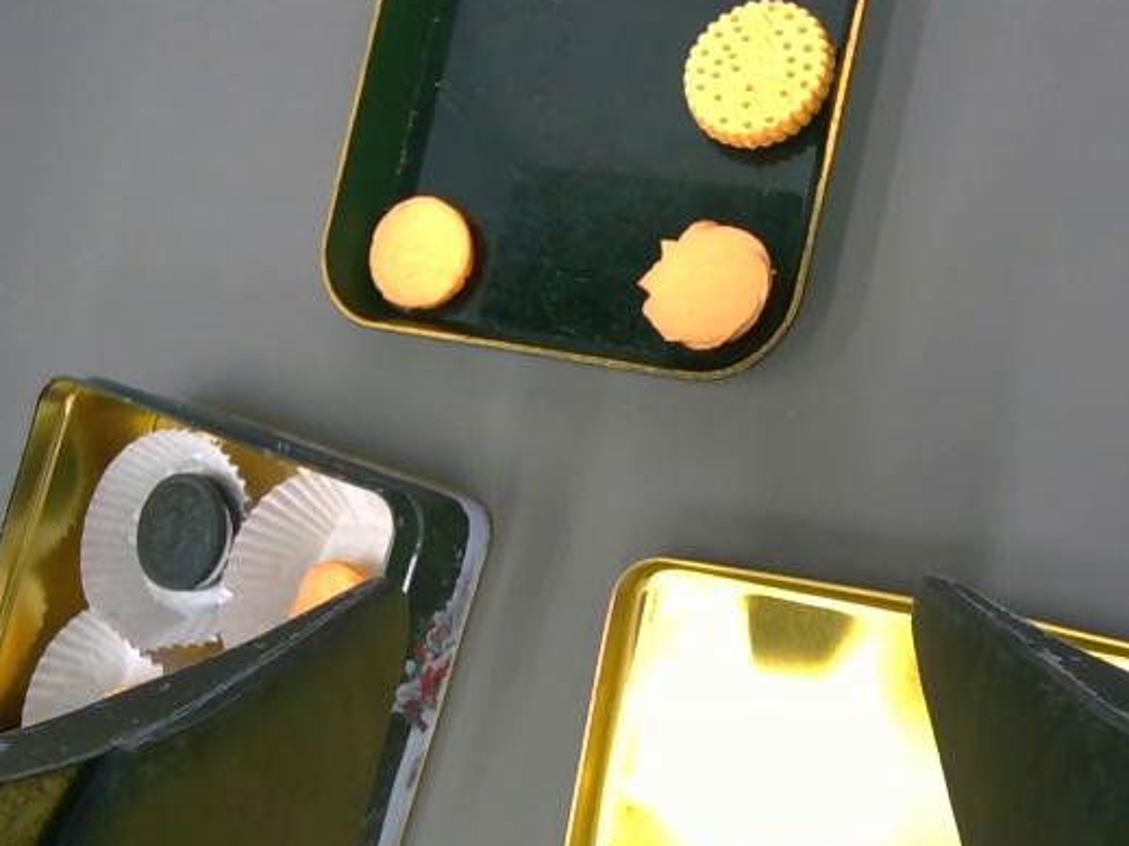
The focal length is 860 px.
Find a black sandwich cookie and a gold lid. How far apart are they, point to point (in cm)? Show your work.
Black sandwich cookie: pixel (183, 529), depth ≈ 33.0 cm
Gold lid: pixel (853, 779), depth ≈ 25.8 cm
Gap across the image ≈ 25.7 cm
Depth gap = 33.0 - 25.8 = 7.2 cm
Total distance = sqrt(gap across the image^2 + depth gap^2) = sqrt(25.7^2 + 7.2^2) = 26.7 cm
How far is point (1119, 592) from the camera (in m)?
0.240
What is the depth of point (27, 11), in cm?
41.7
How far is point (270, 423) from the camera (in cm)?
34.4
